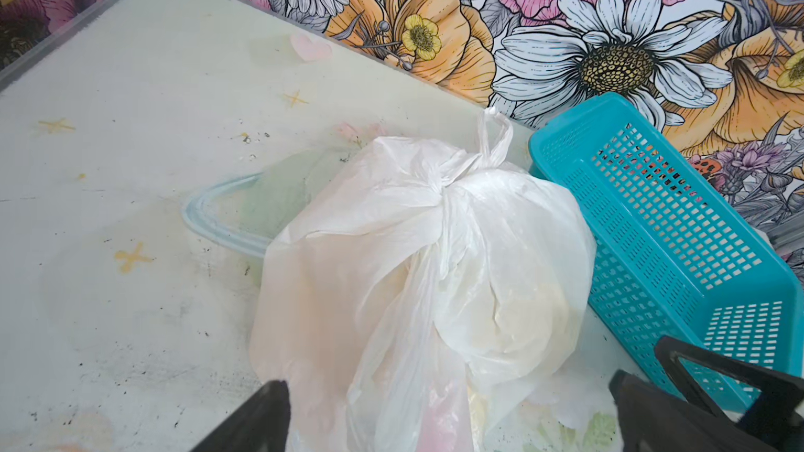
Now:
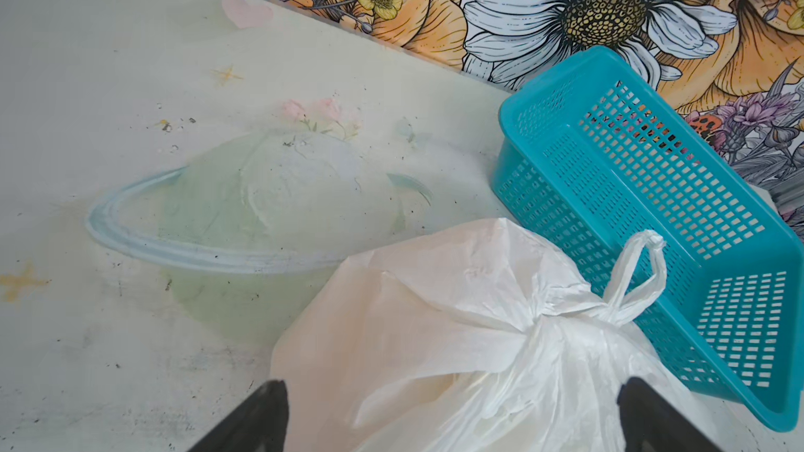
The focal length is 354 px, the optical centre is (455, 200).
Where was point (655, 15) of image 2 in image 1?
[661, 69]
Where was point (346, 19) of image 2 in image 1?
[390, 57]
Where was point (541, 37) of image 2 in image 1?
[560, 82]
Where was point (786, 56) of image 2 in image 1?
[777, 110]
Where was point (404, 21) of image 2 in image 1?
[441, 62]
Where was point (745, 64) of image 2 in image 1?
[741, 115]
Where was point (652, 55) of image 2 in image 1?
[658, 102]
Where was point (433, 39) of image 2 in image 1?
[464, 78]
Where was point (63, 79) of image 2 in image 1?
[166, 95]
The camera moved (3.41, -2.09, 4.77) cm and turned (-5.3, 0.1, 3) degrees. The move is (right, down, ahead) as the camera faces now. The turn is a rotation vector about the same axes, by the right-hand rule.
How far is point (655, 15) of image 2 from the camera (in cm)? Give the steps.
Match in image 1: (661, 69)
Lens distortion: small, but non-square pixels can throw off triangulation
Depth by eye: about 45.1 cm
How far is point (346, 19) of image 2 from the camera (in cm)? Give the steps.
Match in image 1: (390, 57)
Lens distortion: small, but non-square pixels can throw off triangulation
Depth by eye: about 47.5 cm
